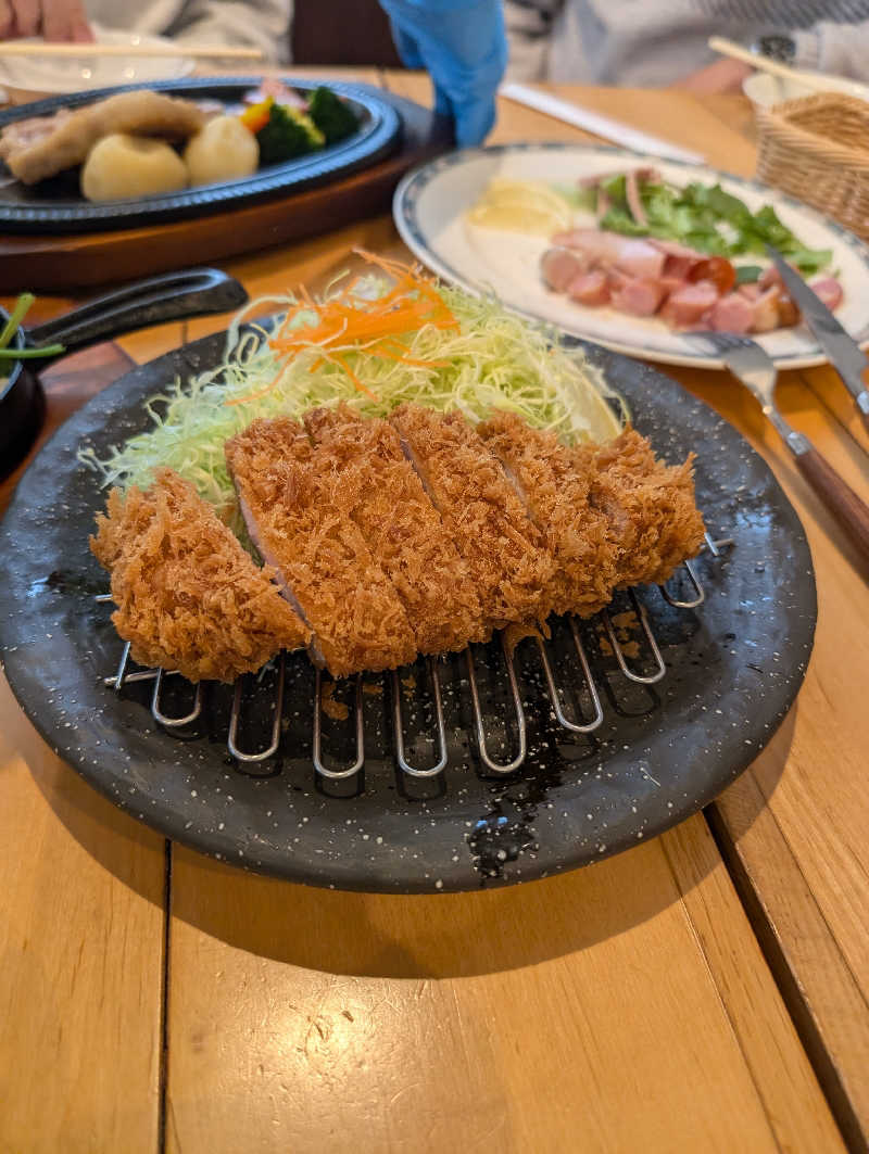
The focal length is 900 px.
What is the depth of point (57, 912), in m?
0.263
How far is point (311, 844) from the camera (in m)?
0.248
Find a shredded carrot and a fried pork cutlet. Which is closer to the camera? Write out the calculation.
Shredded carrot: at (362, 322), depth ≈ 36.7 cm
Fried pork cutlet: at (317, 549), depth ≈ 29.3 cm
Depths: 29.3 < 36.7
Answer: fried pork cutlet
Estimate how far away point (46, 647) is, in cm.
28.4
